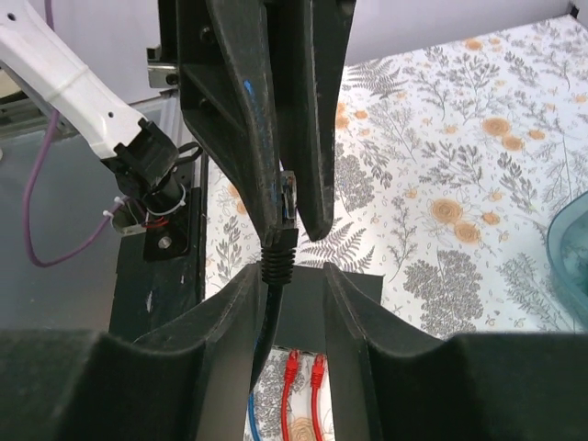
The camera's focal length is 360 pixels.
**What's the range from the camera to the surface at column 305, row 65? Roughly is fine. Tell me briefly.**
Roughly 12 cm.

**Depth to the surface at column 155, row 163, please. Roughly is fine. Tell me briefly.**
About 47 cm from the camera.

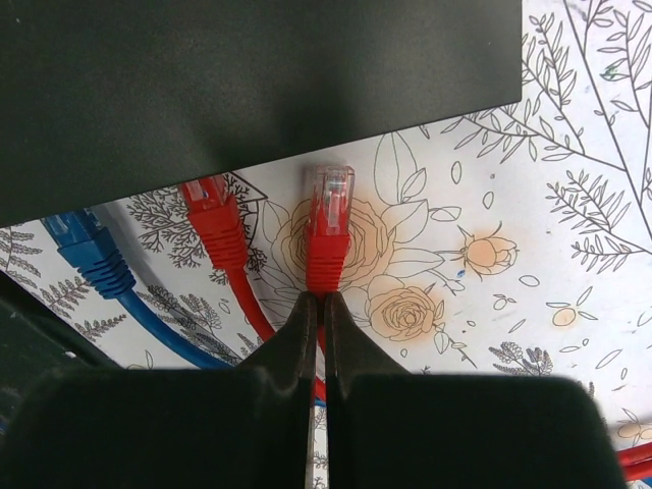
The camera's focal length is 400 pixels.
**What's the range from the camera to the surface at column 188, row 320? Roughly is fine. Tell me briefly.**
Roughly 16 cm.

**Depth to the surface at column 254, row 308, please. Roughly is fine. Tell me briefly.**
About 14 cm from the camera.

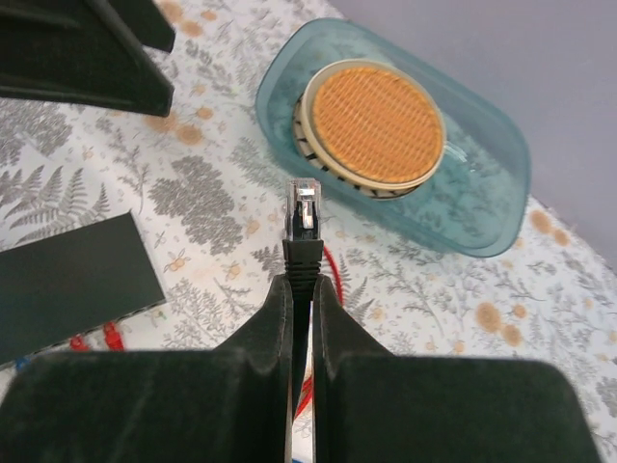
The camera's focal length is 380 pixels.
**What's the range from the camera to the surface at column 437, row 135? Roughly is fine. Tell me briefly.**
Roughly 51 cm.

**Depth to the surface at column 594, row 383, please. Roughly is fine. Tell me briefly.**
About 52 cm from the camera.

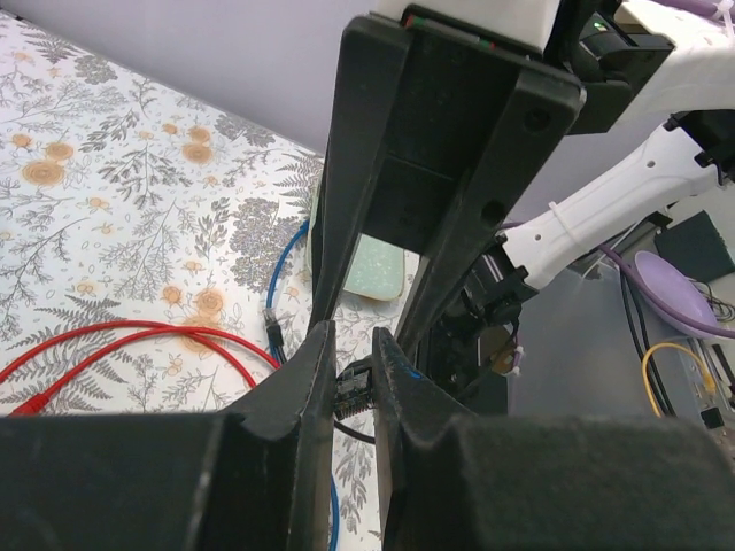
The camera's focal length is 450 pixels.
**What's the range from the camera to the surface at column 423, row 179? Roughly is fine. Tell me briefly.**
Roughly 18 cm.

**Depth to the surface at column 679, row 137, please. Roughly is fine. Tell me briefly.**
About 40 cm from the camera.

